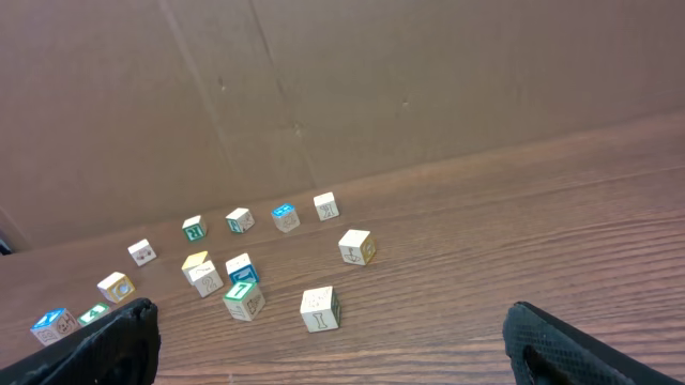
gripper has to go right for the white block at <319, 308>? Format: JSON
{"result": false}

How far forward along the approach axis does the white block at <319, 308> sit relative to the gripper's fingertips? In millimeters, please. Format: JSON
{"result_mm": 179}

